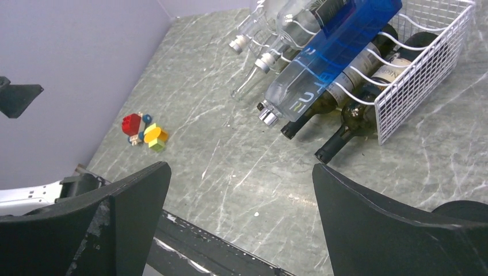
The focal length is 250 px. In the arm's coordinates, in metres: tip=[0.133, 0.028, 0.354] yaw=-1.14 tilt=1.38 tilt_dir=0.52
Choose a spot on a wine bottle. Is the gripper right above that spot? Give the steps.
Wine bottle: at (358, 114)
Going straight down, the gripper lands at: (331, 234)
Error right in the image ≈ 0.084 m
Error up in the image ≈ 0.188 m
Image right, in the arm's axes = (cos(yaw), sin(yaw)) = (cos(-1.14), sin(-1.14)) = (0.418, -0.909)
Image up, in the arm's axes = (-sin(yaw), cos(yaw)) = (0.909, 0.418)
Move = error right · image right + error up · image up = 0.084 · (0.418, -0.909) + 0.188 · (0.909, 0.418) = (0.206, 0.002) m
Goal = tip + move = (0.133, 0.028) + (0.206, 0.002) = (0.339, 0.030) m
Distance to move = √(0.206² + 0.002²) = 0.206 m
Lined up (within 0.02 m)? 0.206 ≥ 0.02, so no
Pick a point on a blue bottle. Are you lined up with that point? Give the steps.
Blue bottle: at (363, 16)
Going straight down, the gripper lands at: (331, 234)
Error right in the image ≈ 0.124 m
Error up in the image ≈ 0.318 m
Image right, in the arm's axes = (cos(yaw), sin(yaw)) = (cos(-1.14), sin(-1.14)) = (0.418, -0.909)
Image up, in the arm's axes = (-sin(yaw), cos(yaw)) = (0.909, 0.418)
Move = error right · image right + error up · image up = 0.124 · (0.418, -0.909) + 0.318 · (0.909, 0.418) = (0.341, 0.020) m
Goal = tip + move = (0.133, 0.028) + (0.341, 0.020) = (0.474, 0.048) m
Distance to move = √(0.341² + 0.020²) = 0.342 m
Lined up (within 0.02 m)? 0.342 ≥ 0.02, so no
